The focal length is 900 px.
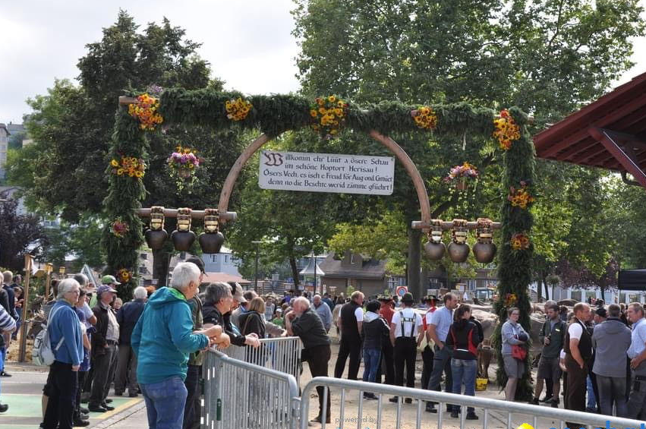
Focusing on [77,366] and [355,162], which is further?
[355,162]

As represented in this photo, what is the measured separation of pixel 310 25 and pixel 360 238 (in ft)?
49.7

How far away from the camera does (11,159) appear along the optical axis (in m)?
63.1

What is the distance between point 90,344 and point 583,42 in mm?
26219

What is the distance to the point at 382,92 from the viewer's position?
105ft

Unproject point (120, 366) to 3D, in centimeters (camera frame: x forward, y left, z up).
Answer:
(1439, 325, -244)

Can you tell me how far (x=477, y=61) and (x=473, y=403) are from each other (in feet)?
95.1

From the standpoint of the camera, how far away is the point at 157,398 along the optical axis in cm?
692

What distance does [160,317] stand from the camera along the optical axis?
687 centimetres

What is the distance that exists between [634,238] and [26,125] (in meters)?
38.9

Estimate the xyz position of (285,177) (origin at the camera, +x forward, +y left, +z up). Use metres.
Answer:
(15.66, 0.65, 0.65)

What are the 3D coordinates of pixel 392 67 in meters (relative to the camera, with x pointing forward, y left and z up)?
(31.87, -2.49, 5.24)

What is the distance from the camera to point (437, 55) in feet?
106

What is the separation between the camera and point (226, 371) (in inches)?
284

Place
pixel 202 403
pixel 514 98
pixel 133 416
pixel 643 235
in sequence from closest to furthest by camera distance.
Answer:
pixel 202 403 < pixel 133 416 < pixel 514 98 < pixel 643 235

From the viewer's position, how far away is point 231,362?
7.06 metres

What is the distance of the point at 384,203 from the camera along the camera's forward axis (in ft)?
106

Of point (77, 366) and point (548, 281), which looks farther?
point (548, 281)

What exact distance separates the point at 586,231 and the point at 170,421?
33355 millimetres

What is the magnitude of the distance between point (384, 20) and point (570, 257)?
15.5 metres

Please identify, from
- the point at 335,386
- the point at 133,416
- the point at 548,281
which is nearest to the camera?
the point at 335,386

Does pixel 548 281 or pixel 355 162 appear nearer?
pixel 355 162

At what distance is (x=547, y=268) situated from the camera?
2594 inches
